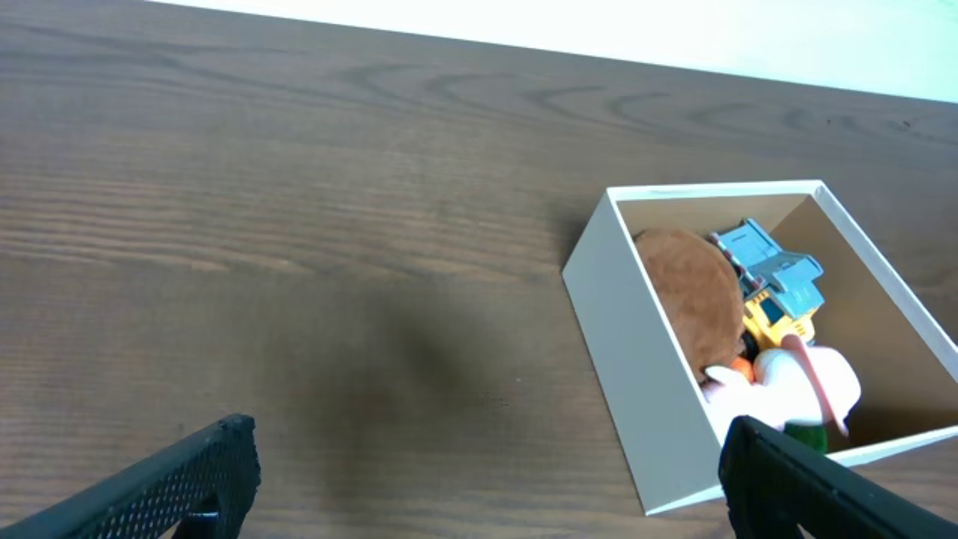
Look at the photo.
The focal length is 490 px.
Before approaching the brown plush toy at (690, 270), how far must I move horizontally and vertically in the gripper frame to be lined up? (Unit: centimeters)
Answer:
Right by 14 cm, down by 7 cm.
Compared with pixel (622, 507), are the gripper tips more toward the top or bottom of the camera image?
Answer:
Top.
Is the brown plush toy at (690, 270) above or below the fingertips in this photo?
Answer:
Above.
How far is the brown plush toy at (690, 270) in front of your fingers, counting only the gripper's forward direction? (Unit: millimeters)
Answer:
217 mm.
